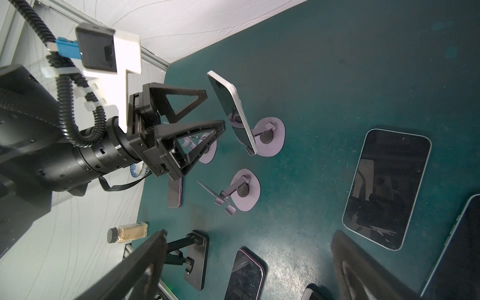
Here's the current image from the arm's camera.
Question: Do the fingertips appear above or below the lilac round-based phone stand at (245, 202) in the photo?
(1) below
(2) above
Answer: 1

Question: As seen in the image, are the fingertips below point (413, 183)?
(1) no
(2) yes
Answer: 2

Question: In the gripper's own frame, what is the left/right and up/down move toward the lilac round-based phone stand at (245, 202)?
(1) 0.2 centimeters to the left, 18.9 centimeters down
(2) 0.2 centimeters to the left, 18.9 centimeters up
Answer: 1

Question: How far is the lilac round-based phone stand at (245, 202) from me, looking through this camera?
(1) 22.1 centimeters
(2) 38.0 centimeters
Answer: 2

